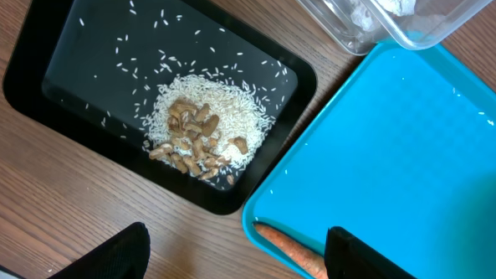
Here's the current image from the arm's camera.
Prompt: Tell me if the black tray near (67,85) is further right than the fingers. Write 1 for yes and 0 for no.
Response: 0

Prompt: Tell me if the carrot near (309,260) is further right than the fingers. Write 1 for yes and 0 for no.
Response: 1

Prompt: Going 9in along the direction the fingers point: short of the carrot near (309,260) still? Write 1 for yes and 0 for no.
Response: 0

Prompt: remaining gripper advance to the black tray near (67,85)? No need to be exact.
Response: The black tray near (67,85) is 9in ahead.

